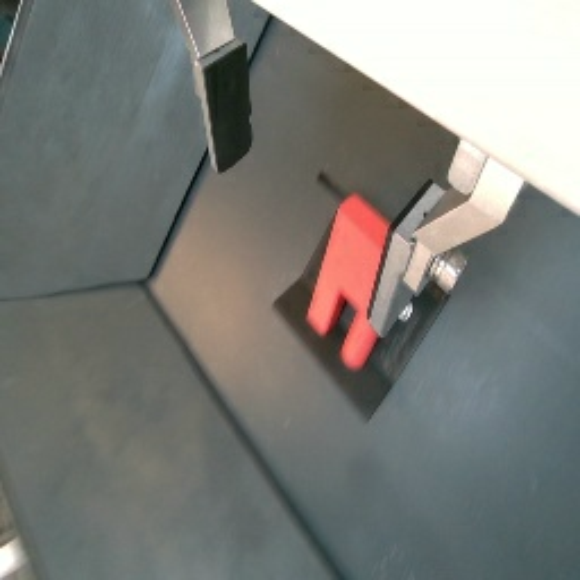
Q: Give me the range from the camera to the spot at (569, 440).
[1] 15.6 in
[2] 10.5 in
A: [2] 10.5 in
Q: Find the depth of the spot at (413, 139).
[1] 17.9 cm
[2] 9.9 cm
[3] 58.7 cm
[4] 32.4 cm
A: [4] 32.4 cm
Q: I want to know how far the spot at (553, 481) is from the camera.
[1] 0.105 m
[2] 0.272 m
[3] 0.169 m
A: [2] 0.272 m
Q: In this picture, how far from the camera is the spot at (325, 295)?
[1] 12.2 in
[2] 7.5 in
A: [1] 12.2 in
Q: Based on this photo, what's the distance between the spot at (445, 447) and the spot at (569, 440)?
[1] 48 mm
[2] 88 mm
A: [2] 88 mm
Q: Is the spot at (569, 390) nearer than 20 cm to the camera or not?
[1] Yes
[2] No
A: [2] No
